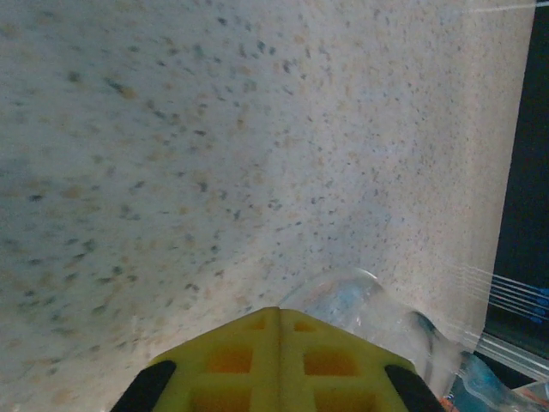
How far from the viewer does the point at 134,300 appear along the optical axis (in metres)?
0.087

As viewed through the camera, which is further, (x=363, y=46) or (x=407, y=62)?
(x=407, y=62)

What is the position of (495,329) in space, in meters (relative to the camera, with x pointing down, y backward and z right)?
(0.296, -0.790, 0.529)

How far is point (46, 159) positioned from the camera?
0.065 metres

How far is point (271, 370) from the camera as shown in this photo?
0.199ft

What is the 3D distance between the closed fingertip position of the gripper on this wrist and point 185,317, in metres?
0.030

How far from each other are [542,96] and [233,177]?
1.475ft

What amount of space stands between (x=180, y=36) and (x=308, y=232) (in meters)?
0.087

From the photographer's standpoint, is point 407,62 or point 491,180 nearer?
point 407,62

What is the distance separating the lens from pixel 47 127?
6.4 centimetres

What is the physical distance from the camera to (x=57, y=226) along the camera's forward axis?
0.228 ft

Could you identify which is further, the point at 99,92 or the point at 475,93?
the point at 475,93

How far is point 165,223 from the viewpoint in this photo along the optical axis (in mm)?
89

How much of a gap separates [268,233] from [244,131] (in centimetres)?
3.9

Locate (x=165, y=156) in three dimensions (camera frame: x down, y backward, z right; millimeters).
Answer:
(-12, -84, -27)

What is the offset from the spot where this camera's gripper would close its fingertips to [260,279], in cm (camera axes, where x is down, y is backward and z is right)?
(-0.7, -3.1, -0.6)

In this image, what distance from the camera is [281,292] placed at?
0.447 ft

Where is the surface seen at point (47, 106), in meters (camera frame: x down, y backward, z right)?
(-0.019, -0.063, -0.043)

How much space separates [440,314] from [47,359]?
0.403 metres

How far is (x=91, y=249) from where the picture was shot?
0.076 meters

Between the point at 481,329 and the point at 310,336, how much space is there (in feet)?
2.912

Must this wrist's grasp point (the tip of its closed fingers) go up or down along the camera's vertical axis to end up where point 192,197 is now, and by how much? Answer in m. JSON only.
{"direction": "up", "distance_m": 0.036}

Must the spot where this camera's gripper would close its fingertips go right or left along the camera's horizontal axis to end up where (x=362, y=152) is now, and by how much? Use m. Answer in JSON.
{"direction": "right", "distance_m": 0.040}

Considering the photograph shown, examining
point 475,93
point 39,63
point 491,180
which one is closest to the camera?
point 39,63

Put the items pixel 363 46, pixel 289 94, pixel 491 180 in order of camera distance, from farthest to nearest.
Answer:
pixel 491 180 > pixel 363 46 > pixel 289 94

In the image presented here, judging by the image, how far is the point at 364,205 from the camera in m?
0.171
